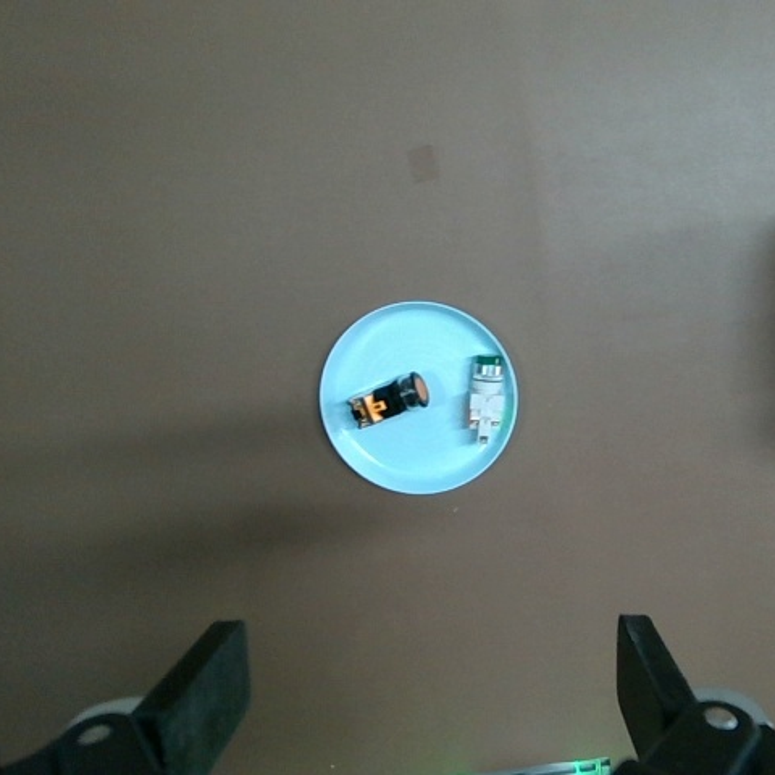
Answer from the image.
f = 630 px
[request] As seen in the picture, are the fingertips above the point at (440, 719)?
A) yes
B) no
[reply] A)
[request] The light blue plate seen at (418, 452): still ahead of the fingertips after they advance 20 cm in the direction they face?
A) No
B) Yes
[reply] B)
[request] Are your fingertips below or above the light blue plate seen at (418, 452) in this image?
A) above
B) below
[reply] B)
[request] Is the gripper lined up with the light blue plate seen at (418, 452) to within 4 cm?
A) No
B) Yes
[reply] A)
